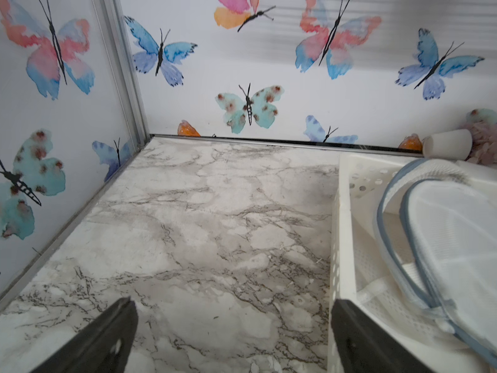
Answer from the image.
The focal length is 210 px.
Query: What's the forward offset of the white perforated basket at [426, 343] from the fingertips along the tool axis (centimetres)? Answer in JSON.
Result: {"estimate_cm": 4.5}
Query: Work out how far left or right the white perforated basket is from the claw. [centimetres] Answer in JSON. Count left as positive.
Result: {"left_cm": -17.1}
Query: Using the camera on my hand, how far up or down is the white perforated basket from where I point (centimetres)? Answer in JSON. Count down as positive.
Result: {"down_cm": 10.9}
